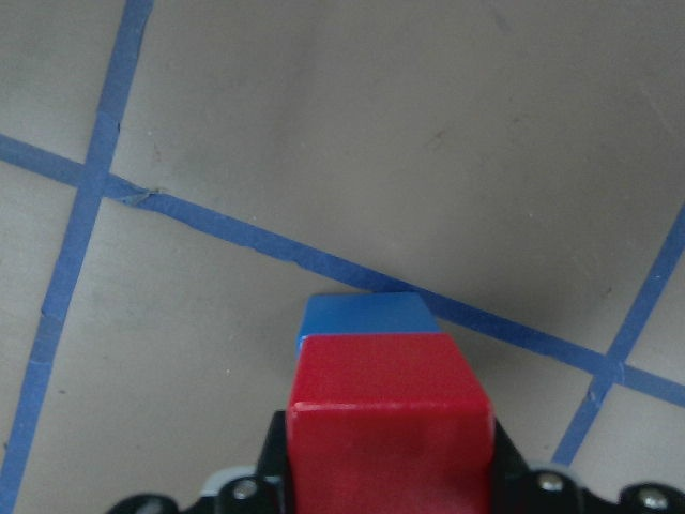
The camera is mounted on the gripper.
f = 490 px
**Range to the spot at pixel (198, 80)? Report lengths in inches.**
Around 7.6 inches.

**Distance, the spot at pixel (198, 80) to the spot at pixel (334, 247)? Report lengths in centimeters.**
Approximately 8.5 centimeters.

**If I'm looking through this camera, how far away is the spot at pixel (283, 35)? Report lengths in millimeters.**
It's about 191 millimeters away.

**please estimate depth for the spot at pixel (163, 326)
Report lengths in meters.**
It's roughly 0.214 meters from the lens.

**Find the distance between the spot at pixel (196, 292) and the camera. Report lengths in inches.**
The camera is 8.3 inches from the spot at pixel (196, 292).

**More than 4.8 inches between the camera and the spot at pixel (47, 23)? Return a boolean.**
True

